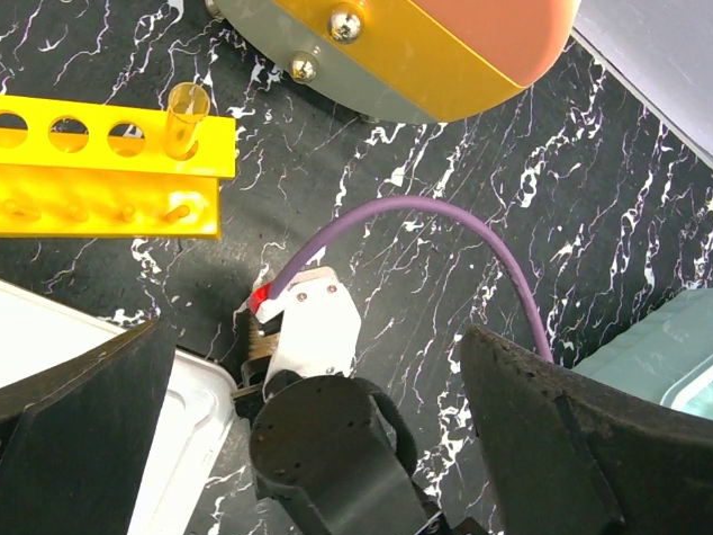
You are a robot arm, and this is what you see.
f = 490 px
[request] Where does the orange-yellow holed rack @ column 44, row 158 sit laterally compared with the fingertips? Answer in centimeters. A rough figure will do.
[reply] Should be 16 cm to the left.
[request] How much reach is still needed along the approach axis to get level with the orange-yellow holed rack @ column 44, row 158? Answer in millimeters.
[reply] Around 148 mm to go.
